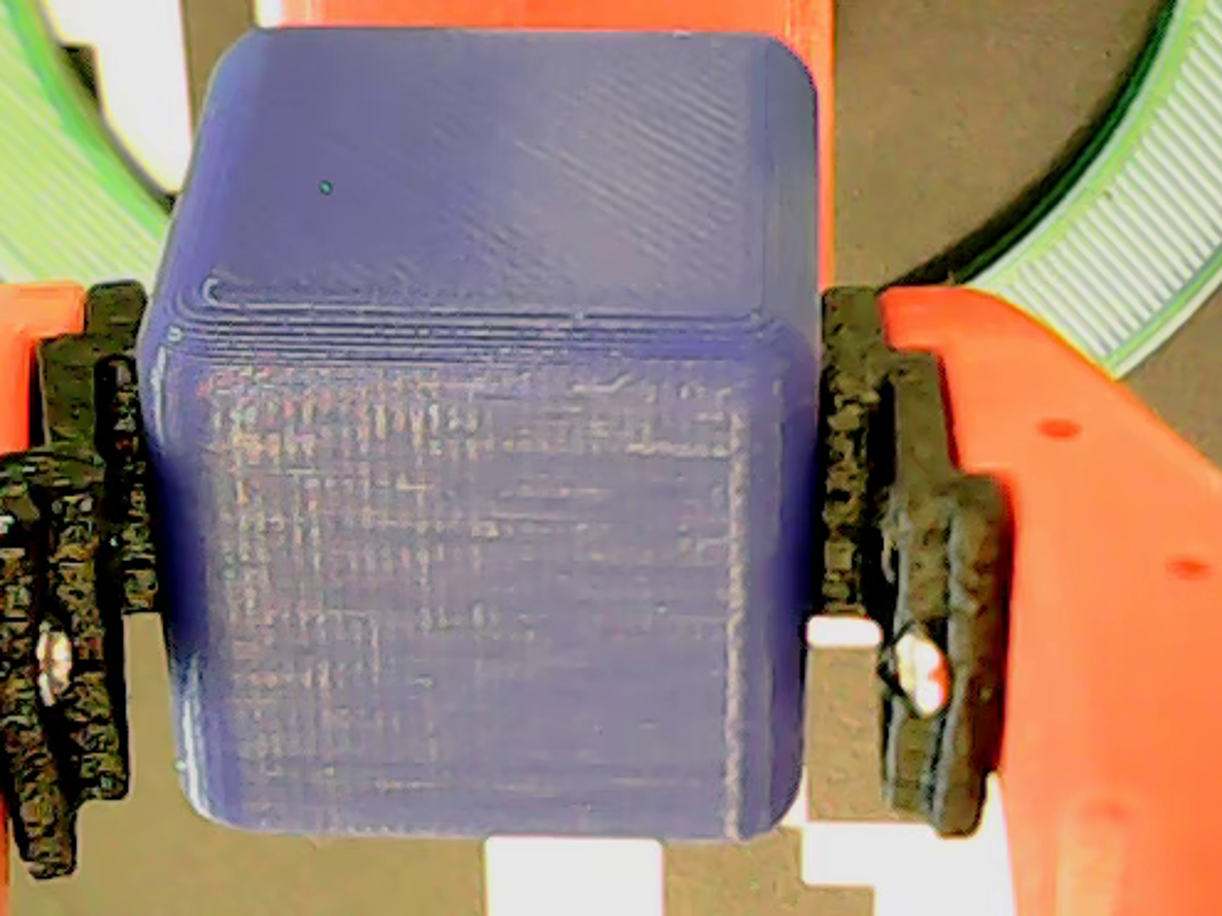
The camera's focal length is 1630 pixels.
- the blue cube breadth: 4.6 centimetres
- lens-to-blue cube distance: 11.0 centimetres
